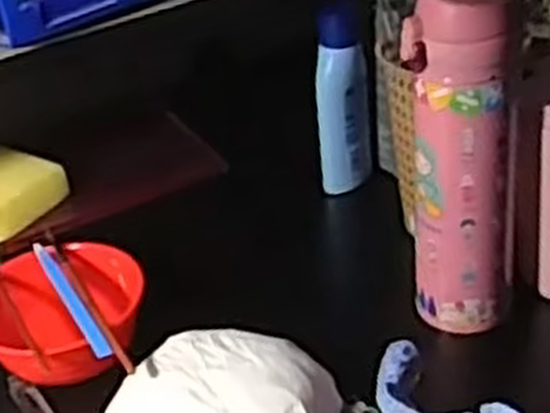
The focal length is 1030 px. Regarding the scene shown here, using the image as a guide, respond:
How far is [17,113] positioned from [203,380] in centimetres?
34.9

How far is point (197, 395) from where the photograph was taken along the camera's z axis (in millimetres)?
588

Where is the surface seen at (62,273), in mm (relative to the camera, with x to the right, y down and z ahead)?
(-138, 44, 676)

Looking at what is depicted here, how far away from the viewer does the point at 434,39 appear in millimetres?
576

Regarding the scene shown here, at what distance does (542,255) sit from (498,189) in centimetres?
8.1

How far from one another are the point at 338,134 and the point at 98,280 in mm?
223

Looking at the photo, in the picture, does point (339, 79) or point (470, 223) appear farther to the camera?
point (339, 79)

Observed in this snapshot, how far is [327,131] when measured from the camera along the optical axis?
79.8 centimetres

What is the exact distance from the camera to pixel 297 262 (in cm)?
81.9

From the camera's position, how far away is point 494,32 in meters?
0.562

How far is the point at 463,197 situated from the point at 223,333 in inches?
6.57

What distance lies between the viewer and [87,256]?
2.256ft

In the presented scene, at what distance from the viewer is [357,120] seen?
31.43 inches

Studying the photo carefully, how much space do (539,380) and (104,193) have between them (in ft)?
1.222

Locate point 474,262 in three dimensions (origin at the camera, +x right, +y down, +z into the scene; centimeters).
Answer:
(12.4, 3.5, 64.0)

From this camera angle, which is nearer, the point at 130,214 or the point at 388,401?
the point at 388,401

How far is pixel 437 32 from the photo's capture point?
0.574m

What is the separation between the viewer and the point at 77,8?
0.671 m

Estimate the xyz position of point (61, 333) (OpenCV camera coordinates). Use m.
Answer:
(-0.141, 0.084, 0.681)

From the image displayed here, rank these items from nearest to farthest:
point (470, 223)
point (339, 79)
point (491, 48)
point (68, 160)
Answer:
point (491, 48), point (470, 223), point (339, 79), point (68, 160)

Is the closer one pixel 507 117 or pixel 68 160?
pixel 507 117

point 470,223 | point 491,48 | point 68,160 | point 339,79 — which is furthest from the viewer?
point 68,160

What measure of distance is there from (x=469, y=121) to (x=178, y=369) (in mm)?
222
